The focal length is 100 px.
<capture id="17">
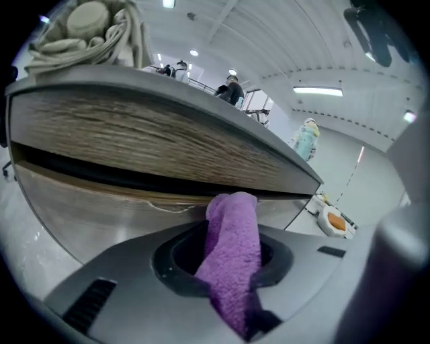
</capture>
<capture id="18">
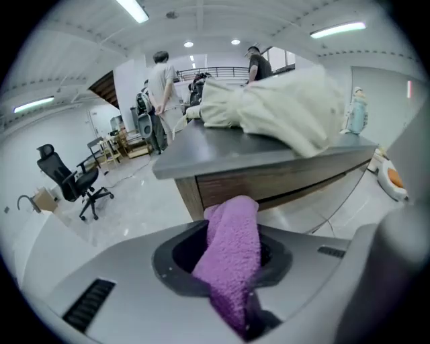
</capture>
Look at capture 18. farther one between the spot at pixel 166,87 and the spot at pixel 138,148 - The spot at pixel 138,148.
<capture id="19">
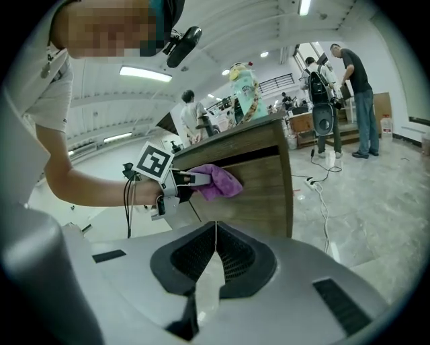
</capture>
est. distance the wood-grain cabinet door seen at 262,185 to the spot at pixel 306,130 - 100.5 in.
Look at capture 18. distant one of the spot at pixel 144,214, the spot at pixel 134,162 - The spot at pixel 134,162.
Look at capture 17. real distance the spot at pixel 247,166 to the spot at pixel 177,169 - 2.5 in.
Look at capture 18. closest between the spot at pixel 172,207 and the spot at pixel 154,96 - The spot at pixel 172,207.
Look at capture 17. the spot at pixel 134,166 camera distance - 2.4 in.
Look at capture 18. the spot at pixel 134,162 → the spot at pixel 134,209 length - 62.4 in.
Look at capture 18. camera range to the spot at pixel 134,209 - 36.9 in.
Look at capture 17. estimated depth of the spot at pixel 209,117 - 2.4 in.
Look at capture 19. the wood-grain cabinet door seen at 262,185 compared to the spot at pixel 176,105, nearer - The wood-grain cabinet door seen at 262,185.
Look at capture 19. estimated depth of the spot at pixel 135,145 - 169.3 in.
